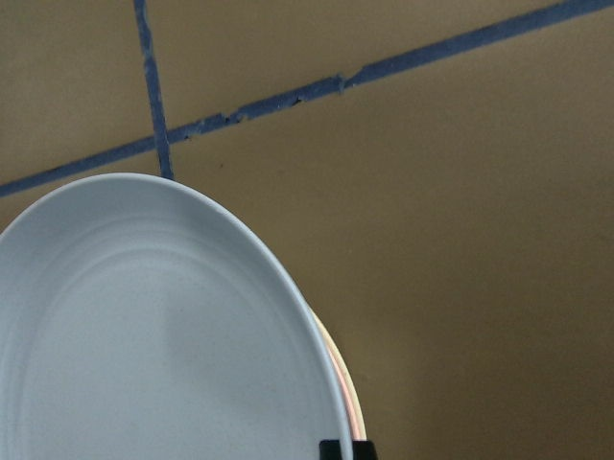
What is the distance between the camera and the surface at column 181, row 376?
188 mm
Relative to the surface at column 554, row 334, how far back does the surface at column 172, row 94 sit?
81 mm
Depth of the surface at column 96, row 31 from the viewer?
324 mm
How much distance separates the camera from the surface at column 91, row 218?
198 mm
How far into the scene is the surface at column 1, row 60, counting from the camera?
358 mm
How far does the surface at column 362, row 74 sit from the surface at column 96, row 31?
207 mm
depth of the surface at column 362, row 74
253 mm
